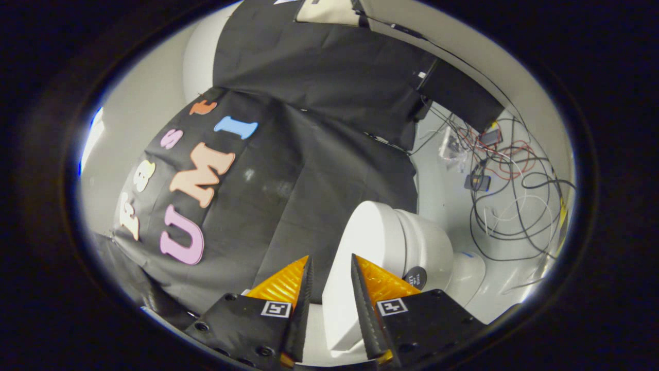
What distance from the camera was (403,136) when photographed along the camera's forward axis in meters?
1.08

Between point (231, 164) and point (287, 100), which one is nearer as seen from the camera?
point (231, 164)

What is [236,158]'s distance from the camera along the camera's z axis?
2.674 ft

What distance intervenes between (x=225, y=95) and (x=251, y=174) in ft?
3.24

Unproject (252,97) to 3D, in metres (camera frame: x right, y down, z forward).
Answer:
(-0.645, -0.874, 1.038)

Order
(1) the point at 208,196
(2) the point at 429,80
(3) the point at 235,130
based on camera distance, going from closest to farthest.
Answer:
1. (2) the point at 429,80
2. (1) the point at 208,196
3. (3) the point at 235,130

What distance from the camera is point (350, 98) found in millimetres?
947

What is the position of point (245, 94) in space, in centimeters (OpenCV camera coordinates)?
(-72.9, -94.1, 103.4)

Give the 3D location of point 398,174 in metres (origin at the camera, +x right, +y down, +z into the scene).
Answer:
(0.409, -0.128, 0.984)

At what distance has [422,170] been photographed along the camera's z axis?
899 mm

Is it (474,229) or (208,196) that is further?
(208,196)

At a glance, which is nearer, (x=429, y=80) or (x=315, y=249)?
(x=429, y=80)

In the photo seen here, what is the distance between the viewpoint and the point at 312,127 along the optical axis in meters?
1.02

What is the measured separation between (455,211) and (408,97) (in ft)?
2.84

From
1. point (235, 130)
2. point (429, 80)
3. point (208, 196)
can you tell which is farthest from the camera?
point (235, 130)

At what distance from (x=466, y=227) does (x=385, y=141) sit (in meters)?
0.89

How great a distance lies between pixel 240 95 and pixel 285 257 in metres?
1.41

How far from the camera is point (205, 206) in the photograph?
0.67m

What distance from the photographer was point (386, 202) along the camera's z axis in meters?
0.91

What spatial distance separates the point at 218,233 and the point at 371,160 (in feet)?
3.16

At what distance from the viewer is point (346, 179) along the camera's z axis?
92.7 centimetres

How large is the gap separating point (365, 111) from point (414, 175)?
0.59m

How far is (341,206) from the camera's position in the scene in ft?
2.81
